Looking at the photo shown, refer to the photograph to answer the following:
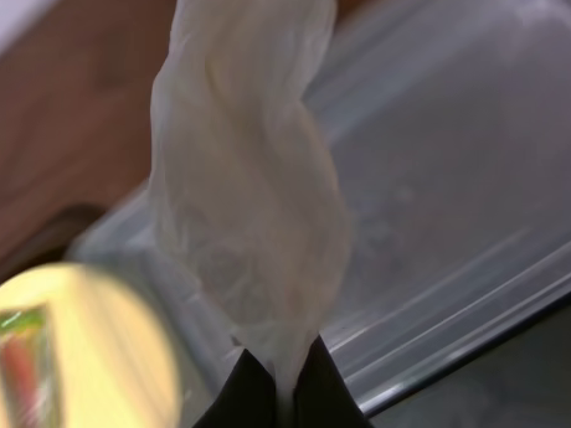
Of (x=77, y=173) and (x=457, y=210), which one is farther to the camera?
(x=77, y=173)

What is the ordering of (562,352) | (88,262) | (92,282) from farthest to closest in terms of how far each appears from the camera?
(88,262), (92,282), (562,352)

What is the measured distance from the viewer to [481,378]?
24.5cm

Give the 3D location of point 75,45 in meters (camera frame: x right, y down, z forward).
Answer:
(-0.173, -0.139, 0.327)

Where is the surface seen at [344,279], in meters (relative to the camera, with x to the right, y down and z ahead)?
(0.038, 0.043, 0.261)

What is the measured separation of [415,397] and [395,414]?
0.017 metres

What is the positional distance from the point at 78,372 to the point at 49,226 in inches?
4.61

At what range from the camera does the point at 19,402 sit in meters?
0.309

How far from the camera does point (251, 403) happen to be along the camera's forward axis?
0.197ft

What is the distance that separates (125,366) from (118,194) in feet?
0.424

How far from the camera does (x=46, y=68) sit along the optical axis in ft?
1.084

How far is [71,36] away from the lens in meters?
0.328

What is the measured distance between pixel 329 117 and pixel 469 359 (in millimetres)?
178

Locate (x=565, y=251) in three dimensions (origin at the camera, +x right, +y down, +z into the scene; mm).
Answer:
(167, 22, 240)

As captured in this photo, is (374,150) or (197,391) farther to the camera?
(197,391)

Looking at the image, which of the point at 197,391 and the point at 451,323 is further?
the point at 197,391

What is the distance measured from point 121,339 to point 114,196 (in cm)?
10.7

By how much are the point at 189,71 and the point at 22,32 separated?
0.154 m

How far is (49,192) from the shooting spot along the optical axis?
0.322 meters

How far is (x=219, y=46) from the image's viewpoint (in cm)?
30.1

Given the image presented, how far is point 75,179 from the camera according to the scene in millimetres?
318

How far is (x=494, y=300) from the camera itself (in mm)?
246

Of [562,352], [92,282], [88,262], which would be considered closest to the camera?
[562,352]
